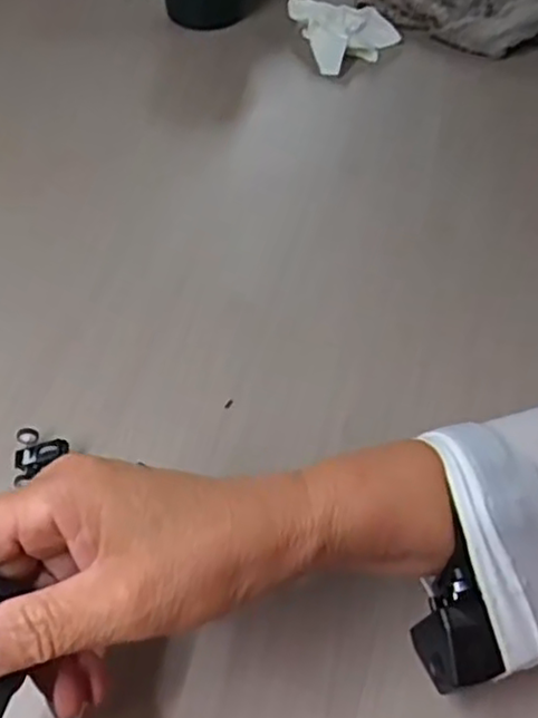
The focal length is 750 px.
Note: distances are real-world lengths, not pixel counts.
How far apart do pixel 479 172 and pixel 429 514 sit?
49.9cm

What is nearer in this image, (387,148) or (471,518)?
(471,518)

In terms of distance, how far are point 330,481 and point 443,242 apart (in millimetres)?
576

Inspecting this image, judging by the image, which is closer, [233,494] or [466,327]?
[233,494]

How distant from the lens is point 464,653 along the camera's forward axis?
284 millimetres

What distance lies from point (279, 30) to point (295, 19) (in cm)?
1.7

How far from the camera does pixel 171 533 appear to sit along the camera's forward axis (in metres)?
0.25

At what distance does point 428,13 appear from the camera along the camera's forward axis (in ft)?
2.15

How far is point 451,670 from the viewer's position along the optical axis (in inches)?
11.10

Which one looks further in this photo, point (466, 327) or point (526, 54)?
point (466, 327)

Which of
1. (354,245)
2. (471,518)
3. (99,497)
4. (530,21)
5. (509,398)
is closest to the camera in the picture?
(99,497)

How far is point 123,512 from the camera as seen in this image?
0.815 feet

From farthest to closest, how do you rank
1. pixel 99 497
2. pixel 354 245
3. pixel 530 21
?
1. pixel 354 245
2. pixel 530 21
3. pixel 99 497

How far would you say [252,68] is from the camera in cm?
65.1

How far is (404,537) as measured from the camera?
28.3 centimetres

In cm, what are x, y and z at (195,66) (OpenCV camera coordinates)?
(-6.4, -25.5, 66.9)

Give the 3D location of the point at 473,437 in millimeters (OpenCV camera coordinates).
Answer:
(83, 32, 302)

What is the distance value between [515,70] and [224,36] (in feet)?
0.82

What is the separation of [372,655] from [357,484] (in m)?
0.09

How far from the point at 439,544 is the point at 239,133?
1.646 feet

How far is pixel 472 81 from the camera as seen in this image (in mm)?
629

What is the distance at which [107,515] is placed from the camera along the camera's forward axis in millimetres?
247

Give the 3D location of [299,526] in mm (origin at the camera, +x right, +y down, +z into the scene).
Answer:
(11, 60, 262)
